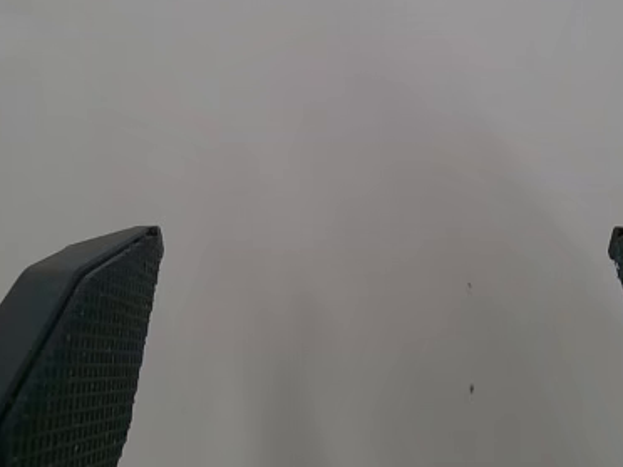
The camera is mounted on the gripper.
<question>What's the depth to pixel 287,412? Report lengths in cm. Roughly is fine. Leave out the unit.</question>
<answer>16</answer>
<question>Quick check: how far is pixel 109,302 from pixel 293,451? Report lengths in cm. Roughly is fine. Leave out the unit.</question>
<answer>8</answer>
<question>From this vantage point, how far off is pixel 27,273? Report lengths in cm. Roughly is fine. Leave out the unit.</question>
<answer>8</answer>
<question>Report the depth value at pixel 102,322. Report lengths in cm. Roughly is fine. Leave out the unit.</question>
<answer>8</answer>
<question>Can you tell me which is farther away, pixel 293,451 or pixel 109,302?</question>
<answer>pixel 293,451</answer>
